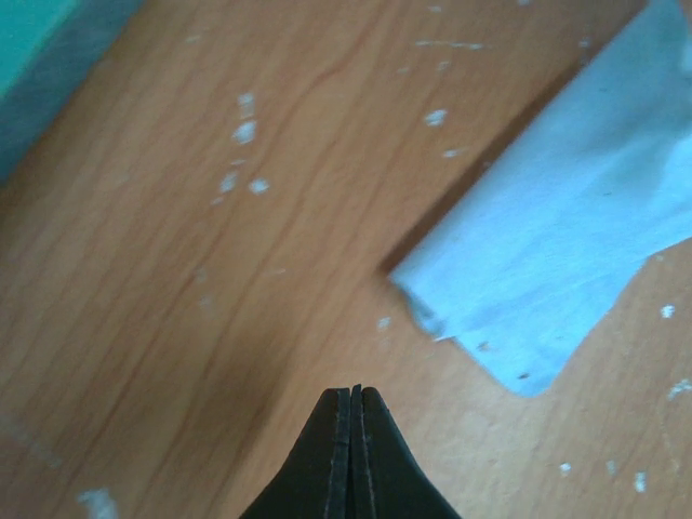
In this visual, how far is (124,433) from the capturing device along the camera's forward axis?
0.118 metres

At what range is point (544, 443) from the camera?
13.4cm

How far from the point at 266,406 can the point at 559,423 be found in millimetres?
93

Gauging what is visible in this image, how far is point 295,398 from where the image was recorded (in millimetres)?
125

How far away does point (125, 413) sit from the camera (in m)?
0.119

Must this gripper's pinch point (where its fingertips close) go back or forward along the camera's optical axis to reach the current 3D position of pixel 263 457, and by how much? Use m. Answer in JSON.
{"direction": "forward", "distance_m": 0.028}

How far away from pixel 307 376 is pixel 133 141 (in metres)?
0.086

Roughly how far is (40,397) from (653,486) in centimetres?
19.1

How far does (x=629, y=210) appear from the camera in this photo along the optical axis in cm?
14.0

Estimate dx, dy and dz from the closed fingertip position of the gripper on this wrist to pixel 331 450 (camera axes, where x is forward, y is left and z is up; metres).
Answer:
(-0.029, 0.003, 0.005)

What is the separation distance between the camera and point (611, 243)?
13.9 centimetres

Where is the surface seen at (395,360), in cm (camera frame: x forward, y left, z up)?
(12.9, -1.6, -3.0)

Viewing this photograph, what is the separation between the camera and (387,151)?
0.432 ft

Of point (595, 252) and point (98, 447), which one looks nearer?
point (98, 447)

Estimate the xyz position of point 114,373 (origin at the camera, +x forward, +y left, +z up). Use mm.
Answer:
(119, 65, -32)

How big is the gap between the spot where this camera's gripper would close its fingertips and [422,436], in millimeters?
45

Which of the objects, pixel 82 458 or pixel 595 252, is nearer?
pixel 82 458

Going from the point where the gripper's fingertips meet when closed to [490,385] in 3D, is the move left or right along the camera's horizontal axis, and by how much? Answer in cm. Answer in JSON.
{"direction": "right", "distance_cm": 4.5}

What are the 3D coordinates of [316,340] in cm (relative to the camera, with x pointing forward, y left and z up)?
(12.6, 0.8, -2.4)

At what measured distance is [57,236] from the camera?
0.119m

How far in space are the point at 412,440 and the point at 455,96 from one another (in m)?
0.109

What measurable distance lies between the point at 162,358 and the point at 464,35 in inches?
5.40

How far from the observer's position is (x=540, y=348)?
134mm

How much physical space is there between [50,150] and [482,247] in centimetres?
13.1
